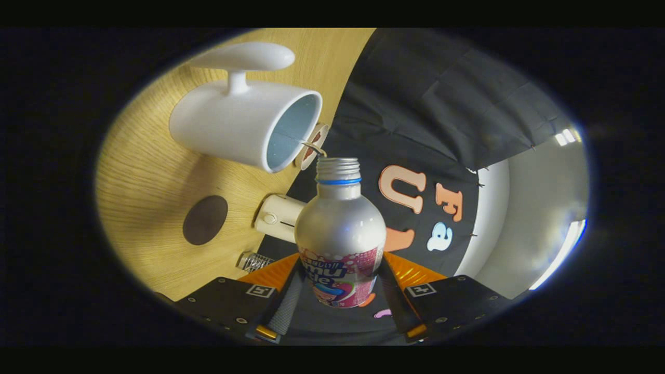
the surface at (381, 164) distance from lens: 91 cm
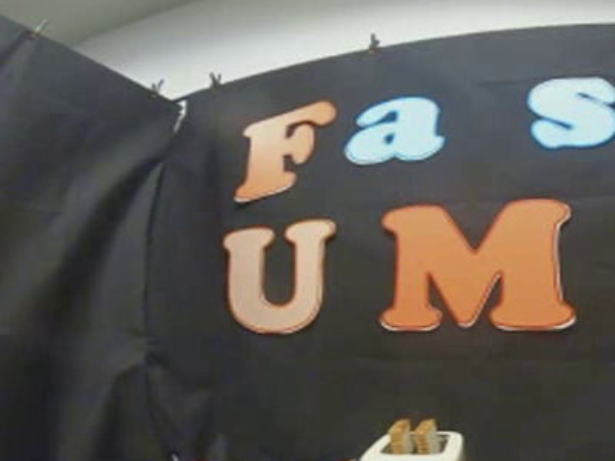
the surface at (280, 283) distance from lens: 120 cm
